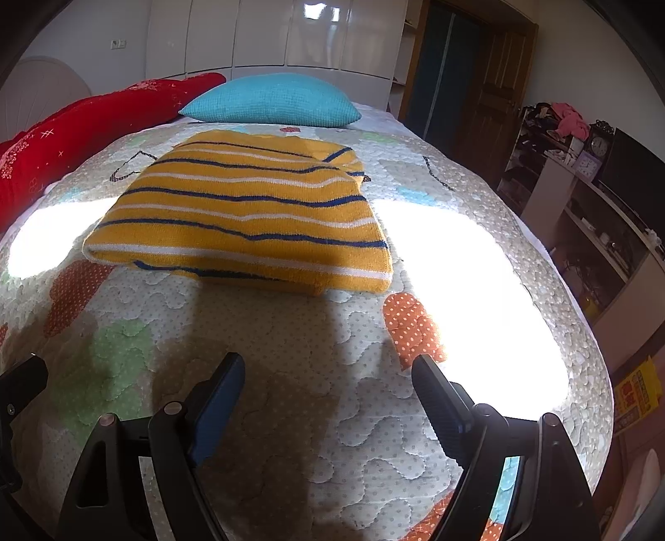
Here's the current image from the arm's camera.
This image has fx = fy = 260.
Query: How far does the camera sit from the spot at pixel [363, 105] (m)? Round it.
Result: 1.10 metres.
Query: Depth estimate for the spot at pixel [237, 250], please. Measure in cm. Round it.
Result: 14 centimetres.
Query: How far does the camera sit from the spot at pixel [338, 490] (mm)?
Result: 86 millimetres.
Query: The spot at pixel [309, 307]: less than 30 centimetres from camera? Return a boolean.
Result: True
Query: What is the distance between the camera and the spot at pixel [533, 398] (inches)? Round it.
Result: 5 inches.
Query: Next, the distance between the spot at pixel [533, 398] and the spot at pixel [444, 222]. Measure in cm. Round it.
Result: 21 centimetres.
